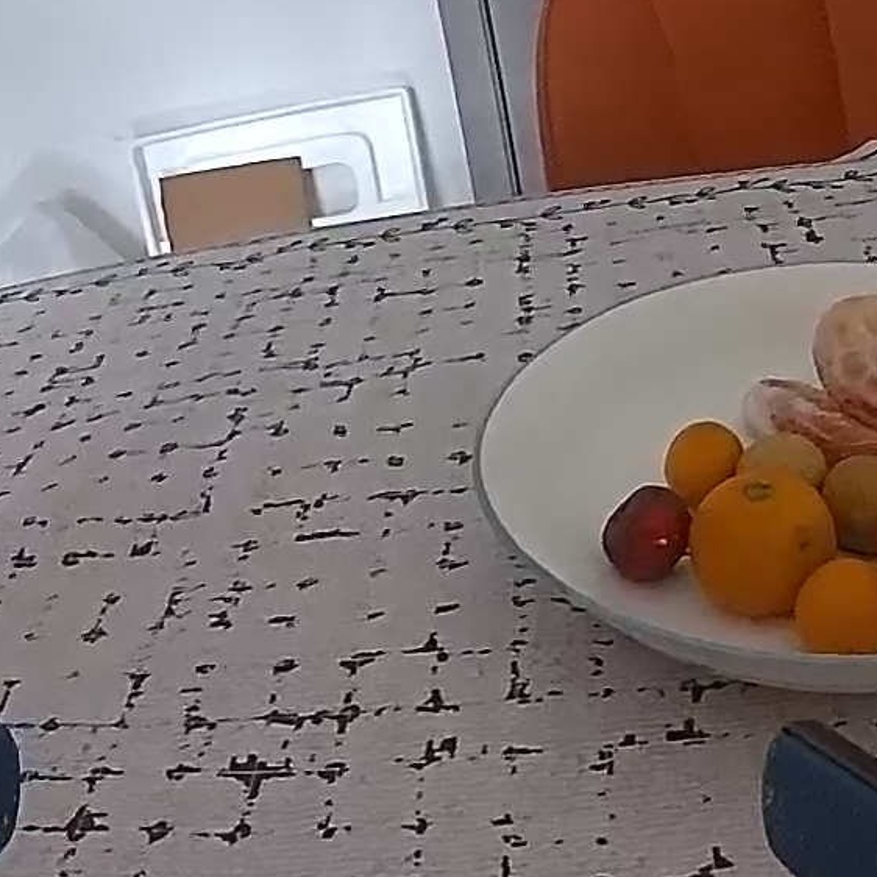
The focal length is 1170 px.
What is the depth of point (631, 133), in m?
0.752
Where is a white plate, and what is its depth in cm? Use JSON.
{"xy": [589, 414], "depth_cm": 35.5}
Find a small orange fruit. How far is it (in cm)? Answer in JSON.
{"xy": [762, 534], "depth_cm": 27.3}
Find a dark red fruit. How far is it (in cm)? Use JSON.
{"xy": [649, 526], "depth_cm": 29.8}
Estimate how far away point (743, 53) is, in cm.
77.7
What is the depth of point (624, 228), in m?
0.536
